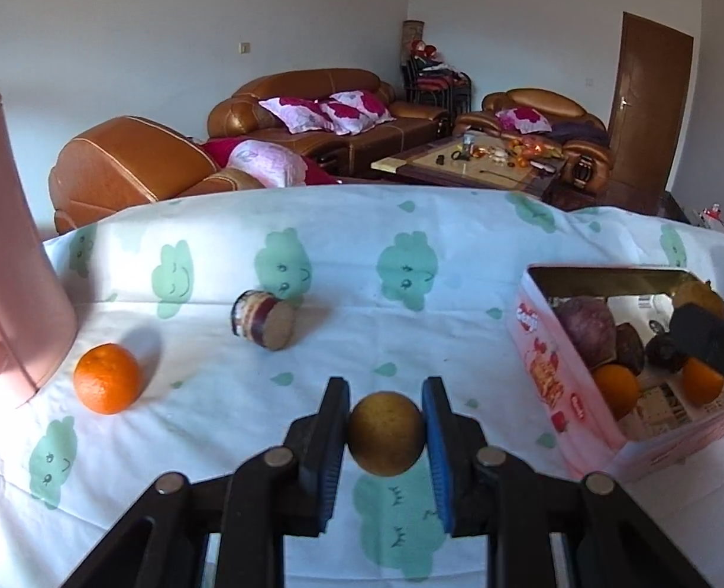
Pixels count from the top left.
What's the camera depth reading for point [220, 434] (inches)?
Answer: 7.0 in.
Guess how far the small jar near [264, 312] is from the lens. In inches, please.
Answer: 8.5 in.
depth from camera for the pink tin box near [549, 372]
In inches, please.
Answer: 7.4 in.
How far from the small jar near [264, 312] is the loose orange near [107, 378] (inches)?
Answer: 4.2 in.
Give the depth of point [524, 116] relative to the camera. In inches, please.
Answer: 117.1 in.
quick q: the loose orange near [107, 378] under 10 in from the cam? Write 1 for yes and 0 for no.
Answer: 1
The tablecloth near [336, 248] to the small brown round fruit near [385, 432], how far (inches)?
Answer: 7.2 in.
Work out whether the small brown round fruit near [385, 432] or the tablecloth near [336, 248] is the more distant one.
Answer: The tablecloth.
